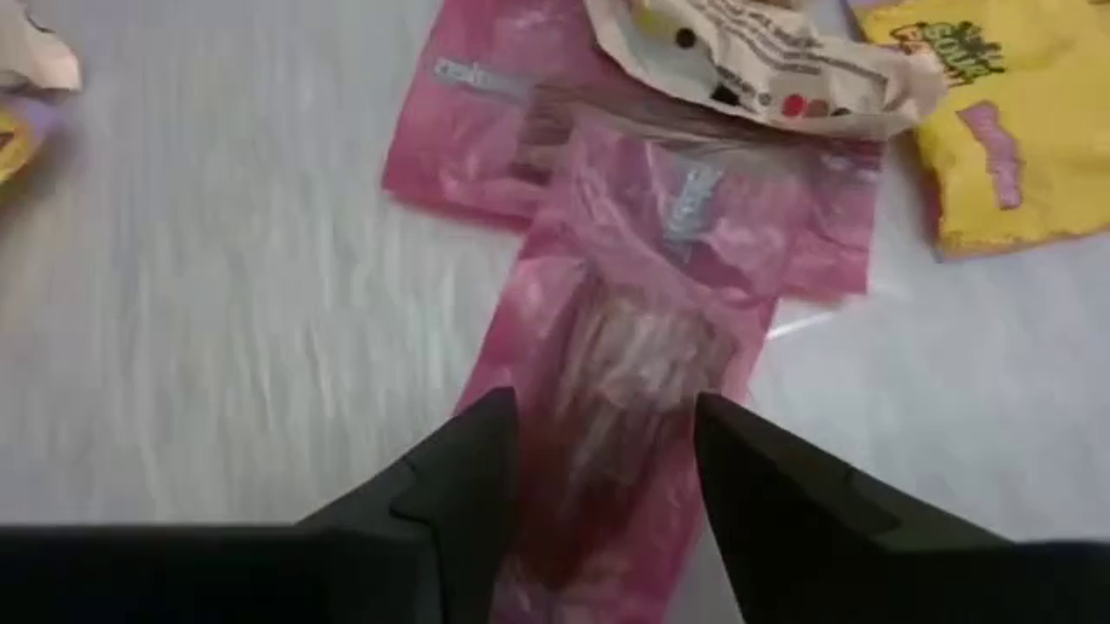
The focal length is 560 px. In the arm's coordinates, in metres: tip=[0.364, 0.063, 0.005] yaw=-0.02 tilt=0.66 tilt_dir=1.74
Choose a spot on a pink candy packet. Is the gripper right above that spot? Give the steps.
Pink candy packet: at (633, 354)
Where the gripper would land: (611, 410)
Error right in the image ≈ 0.005 m
Error up in the image ≈ 0.012 m
Image right, in the arm's axes = (cos(yaw), sin(yaw)) = (cos(-0.02), sin(-0.02)) = (1.000, -0.020)
Image up, in the arm's axes = (-sin(yaw), cos(yaw)) = (0.020, 1.000)
Move = error right × image right + error up × image up = 0.005 × (1.000, -0.020) + 0.012 × (0.020, 1.000) = (0.005, 0.012) m
Goal = tip + move = (0.364, 0.063) + (0.005, 0.012) = (0.369, 0.075) m
Length of the move = √(0.005² + 0.012²) = 0.013 m
Lined up (within 0.02 m)? 0.013 < 0.02, so yes
